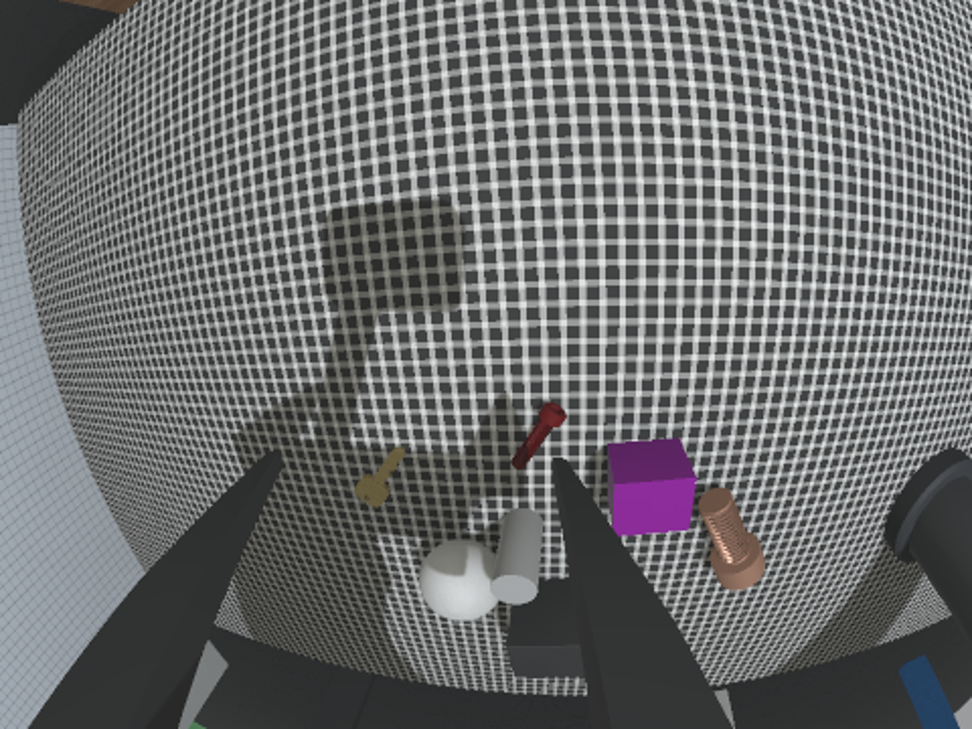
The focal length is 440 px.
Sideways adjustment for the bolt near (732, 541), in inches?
5.9 in to the right
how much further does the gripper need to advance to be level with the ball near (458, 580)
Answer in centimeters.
3.6 cm
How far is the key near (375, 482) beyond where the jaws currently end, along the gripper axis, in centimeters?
8.4 cm
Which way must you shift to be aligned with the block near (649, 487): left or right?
Right
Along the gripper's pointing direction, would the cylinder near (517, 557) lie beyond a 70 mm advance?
No
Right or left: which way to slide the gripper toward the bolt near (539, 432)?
Right
